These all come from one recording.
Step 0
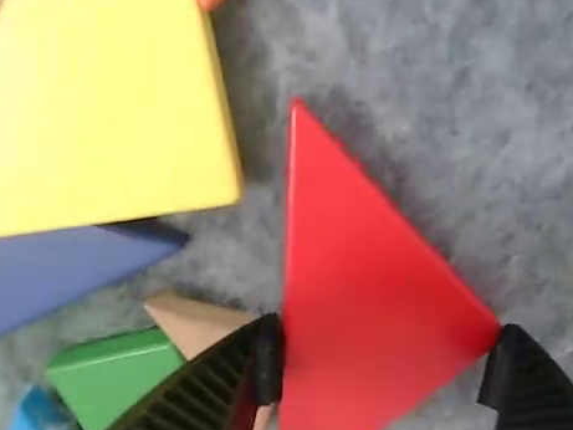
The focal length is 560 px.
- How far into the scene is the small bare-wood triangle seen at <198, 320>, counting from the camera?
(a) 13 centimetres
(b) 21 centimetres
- a
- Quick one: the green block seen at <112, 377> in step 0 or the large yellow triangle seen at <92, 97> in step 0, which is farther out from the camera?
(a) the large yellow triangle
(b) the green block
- b
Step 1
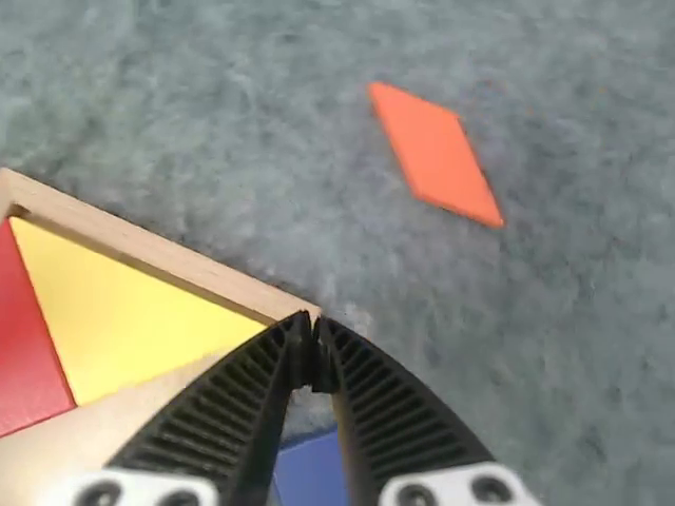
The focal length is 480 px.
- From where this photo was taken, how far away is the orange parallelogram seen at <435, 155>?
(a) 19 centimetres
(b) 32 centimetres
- a
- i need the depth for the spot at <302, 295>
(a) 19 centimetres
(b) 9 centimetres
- a
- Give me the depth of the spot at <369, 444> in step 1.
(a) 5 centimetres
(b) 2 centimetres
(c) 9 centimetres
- c
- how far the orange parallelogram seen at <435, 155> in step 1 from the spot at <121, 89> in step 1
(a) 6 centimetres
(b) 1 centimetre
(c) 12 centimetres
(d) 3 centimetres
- c
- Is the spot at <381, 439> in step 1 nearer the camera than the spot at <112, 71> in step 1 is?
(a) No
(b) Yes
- b
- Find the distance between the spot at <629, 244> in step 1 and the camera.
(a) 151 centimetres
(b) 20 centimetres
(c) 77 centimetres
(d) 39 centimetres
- b
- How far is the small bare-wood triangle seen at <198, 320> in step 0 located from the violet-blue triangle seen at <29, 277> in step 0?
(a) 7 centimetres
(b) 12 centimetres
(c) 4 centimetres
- c
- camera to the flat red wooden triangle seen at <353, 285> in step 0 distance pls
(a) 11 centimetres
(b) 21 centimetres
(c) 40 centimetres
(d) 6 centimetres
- a
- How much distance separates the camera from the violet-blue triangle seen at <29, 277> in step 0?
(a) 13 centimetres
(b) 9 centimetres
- a
